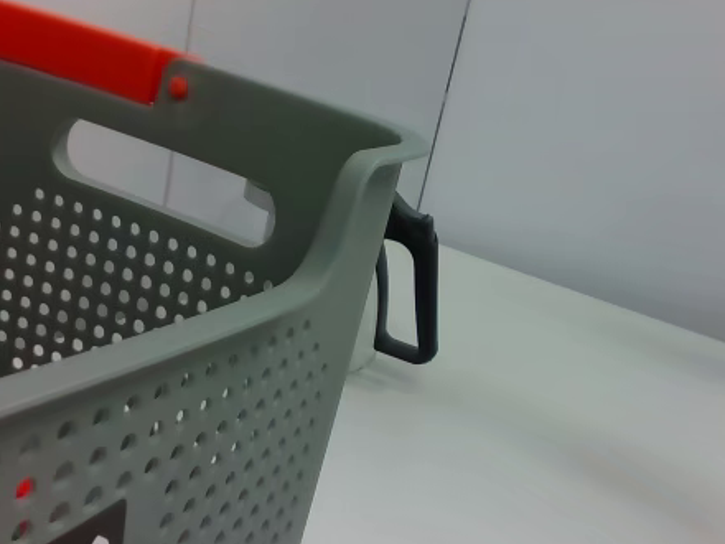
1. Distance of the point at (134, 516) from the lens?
24.6 cm.
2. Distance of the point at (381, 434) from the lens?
56.3 cm.
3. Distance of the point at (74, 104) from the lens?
42.9 cm.
